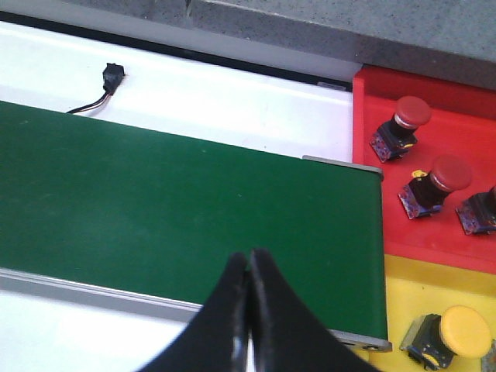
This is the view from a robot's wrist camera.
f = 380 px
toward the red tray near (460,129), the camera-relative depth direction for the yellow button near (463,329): farther
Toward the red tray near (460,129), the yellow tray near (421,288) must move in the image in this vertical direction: up.
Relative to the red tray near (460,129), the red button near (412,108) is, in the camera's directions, 103 millimeters left, 10 millimeters up and 96 millimeters back.
